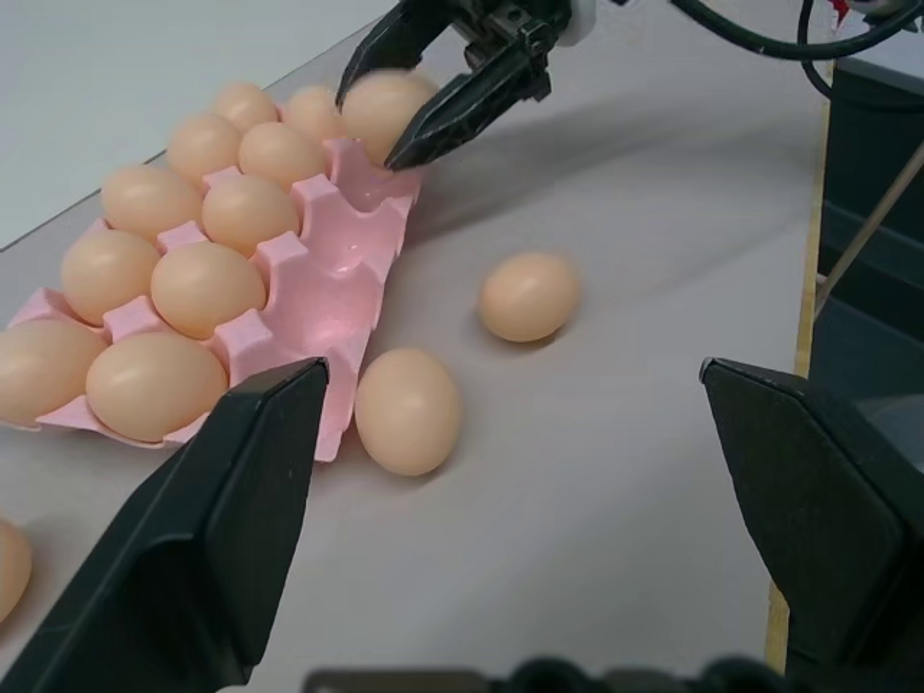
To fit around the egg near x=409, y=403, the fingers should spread 3.6 cm.
